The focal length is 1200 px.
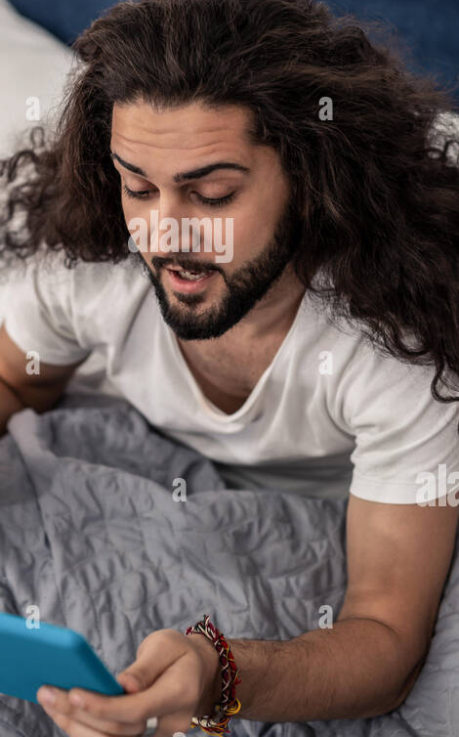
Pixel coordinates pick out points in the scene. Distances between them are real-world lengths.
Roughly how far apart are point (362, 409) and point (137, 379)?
0.27m

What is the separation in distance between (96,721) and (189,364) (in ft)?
1.69

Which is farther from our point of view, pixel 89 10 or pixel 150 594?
pixel 89 10

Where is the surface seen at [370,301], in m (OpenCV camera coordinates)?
(0.13, -0.06, 1.11)

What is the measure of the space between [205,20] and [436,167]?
0.94 ft

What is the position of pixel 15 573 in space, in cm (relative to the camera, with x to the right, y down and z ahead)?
(-20, 19, 112)

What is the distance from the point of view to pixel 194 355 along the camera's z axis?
1.25 meters

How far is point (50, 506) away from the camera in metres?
1.17

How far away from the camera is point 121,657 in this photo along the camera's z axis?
1.07m

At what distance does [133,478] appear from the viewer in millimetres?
1207

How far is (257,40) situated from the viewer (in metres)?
1.03

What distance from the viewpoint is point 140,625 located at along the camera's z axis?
1098 millimetres

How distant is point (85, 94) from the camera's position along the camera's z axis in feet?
3.78

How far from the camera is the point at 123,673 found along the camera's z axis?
2.69ft

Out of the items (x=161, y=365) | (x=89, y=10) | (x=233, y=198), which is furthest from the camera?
(x=89, y=10)

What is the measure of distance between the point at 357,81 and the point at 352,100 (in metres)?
0.02

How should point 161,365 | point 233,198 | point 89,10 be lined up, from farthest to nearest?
point 89,10 → point 161,365 → point 233,198

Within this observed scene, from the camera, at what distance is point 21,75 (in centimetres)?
163

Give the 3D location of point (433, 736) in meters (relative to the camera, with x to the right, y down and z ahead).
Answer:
(0.17, 0.31, 1.05)

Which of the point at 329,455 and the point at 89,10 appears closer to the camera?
the point at 329,455

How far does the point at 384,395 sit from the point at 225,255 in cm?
21

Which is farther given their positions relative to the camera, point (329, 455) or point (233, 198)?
point (329, 455)

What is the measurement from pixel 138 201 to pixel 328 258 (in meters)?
0.19
